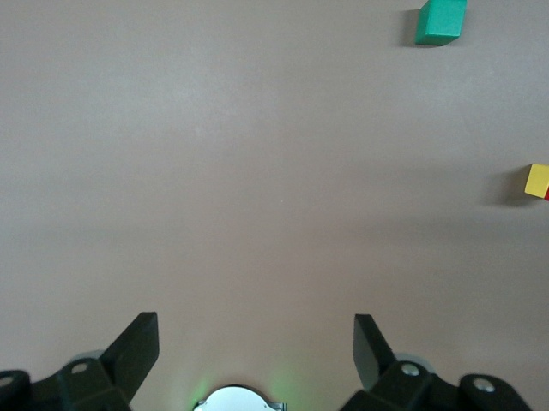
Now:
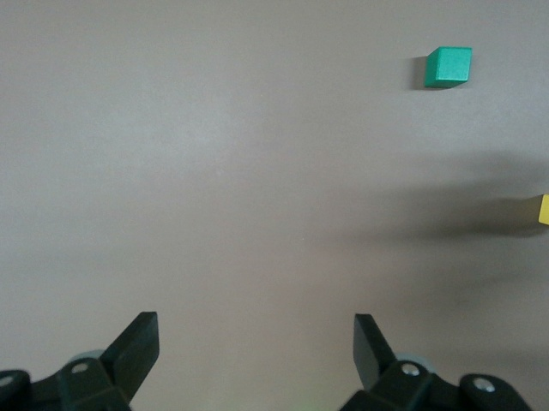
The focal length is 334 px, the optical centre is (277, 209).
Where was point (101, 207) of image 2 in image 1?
[78, 162]
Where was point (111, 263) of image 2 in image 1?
[90, 219]
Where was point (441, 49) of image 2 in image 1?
[433, 0]
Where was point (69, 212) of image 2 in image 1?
[46, 166]
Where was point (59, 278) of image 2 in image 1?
[38, 233]
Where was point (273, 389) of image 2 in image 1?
[249, 349]
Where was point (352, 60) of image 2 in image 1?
[339, 11]
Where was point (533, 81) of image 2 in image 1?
[533, 40]
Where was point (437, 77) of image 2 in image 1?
[428, 31]
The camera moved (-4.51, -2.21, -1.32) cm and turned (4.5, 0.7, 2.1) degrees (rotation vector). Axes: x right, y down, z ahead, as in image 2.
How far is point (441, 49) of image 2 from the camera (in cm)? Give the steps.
In image 1: (433, 0)
Lens distortion: small
Corrected for the turn = (433, 0) rotated by (-4.5, -0.7, -2.1) degrees = (414, 31)
Disparity in x = 414 - 441 = -27 px
Pixels from centre = 414 - 277 = 137 px
Depth = (focal length × move right - pixels from centre × move ahead) / disparity = (334 × (-4.51) - 137 × (-1.32)) / (-27) = (-1506.34 - (-180.84)) / (-27) = -1325.5 / (-27) = 49.1 cm
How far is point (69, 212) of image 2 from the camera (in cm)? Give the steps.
In image 1: (46, 166)
Lens distortion: small
Corrected for the turn = (46, 166) rotated by (-4.5, -0.7, -2.1) degrees = (40, 201)
Disparity in x = 40 - 69 = -29 px
Pixels from centre = 40 - 277 = -237 px
Depth = (focal length × move right - pixels from centre × move ahead) / disparity = (334 × (-4.51) - (-237) × (-1.32)) / (-29) = (-1506.34 - 312.84) / (-29) = -1819.18 / (-29) = 62.7 cm
